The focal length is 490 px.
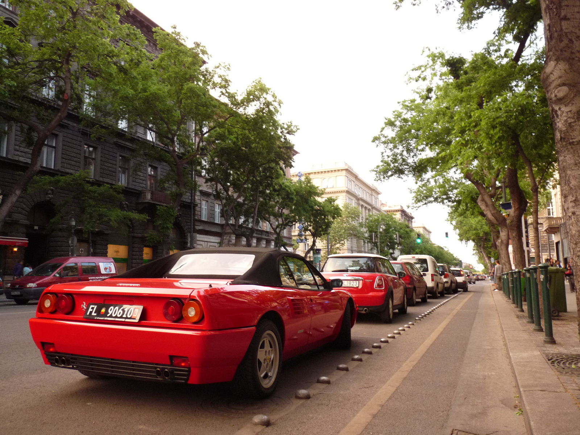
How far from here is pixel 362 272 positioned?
10828 mm

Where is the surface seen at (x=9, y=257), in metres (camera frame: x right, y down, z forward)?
(-13.78, 1.98, 24.00)

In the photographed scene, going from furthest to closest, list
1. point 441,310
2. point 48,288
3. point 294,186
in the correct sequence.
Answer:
1. point 294,186
2. point 441,310
3. point 48,288

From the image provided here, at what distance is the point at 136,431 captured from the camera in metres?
3.49

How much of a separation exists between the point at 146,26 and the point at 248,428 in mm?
35549

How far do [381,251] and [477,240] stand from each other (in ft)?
59.2

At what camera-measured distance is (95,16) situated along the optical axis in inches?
795

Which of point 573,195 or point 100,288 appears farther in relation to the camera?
point 573,195

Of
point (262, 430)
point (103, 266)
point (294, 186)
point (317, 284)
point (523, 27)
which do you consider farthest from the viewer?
point (294, 186)

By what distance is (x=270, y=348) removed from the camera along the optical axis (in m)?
4.47

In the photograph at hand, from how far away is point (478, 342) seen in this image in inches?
321

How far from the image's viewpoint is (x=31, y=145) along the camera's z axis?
21.8m

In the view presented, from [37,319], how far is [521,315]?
10.8 m

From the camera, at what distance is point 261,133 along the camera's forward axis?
26.2m

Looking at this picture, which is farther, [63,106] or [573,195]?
[63,106]

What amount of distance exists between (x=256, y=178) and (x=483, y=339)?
2406cm

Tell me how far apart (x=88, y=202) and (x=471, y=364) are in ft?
69.5

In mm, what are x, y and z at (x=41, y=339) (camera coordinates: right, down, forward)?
(-2102, 1027, 4129)

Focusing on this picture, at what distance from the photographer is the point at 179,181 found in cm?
2530

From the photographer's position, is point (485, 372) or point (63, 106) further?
point (63, 106)

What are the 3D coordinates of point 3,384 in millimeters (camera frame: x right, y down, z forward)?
(-2811, 1635, 4789)

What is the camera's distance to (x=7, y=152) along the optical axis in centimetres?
2420

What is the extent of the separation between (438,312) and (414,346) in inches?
269
